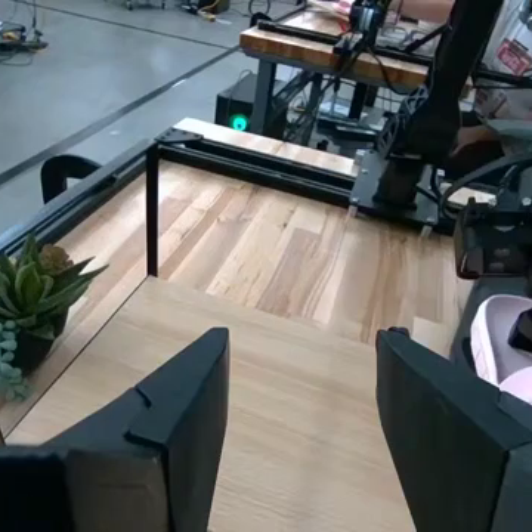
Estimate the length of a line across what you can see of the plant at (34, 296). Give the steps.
Real span ≈ 6.6 cm
Opposite edges: (22, 327), (54, 247)
Apparent span = √((54 - 22)² + (327 - 247)²) = 86 px
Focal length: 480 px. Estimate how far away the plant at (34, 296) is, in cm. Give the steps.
Distance = focal length × real span / apparent span = 480 × 6.6 / 86 = 36.8 cm
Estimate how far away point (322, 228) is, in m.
0.665
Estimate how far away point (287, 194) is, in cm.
73.3
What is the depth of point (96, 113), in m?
3.188
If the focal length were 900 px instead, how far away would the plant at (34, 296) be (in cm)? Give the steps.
Distance = focal length × real span / apparent span = 900 × 6.6 / 86 = 69.1 cm
